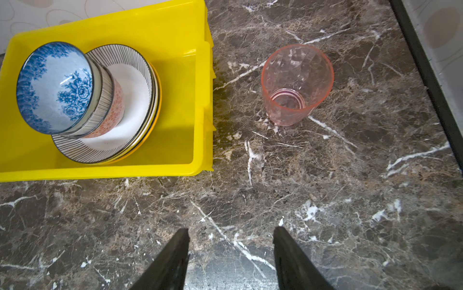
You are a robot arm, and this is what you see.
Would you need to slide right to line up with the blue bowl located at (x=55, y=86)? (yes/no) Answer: no
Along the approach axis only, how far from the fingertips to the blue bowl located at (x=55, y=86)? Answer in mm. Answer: ~204 mm
